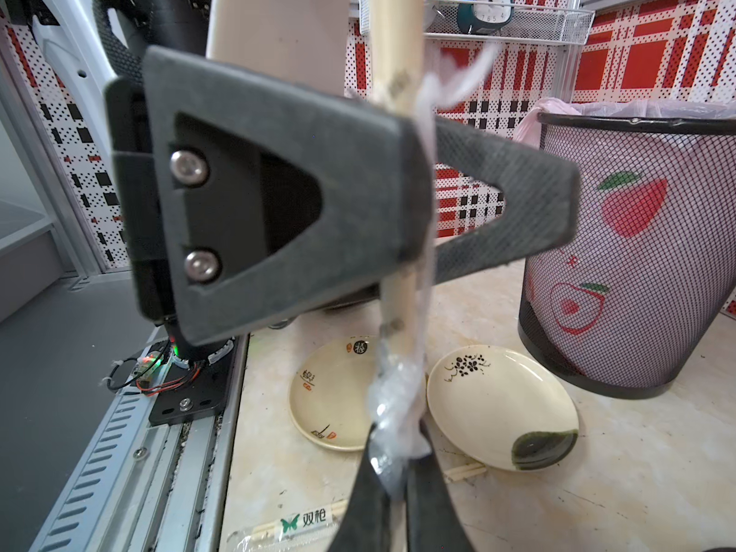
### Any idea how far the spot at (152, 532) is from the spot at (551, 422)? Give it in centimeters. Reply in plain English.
Measured point to point, the spot at (152, 532) and the spot at (551, 422) are 36.2cm apart.

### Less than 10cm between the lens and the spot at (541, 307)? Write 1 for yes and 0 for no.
0

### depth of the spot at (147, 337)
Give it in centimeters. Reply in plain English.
The z-distance from the camera to the spot at (147, 337) is 46.4cm.

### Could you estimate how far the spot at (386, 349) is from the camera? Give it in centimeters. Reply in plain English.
In camera coordinates, the spot at (386, 349) has a depth of 6.8cm.

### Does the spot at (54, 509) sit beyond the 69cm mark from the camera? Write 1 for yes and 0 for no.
0

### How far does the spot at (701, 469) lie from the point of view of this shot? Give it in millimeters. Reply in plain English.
In camera coordinates, the spot at (701, 469) has a depth of 260mm.

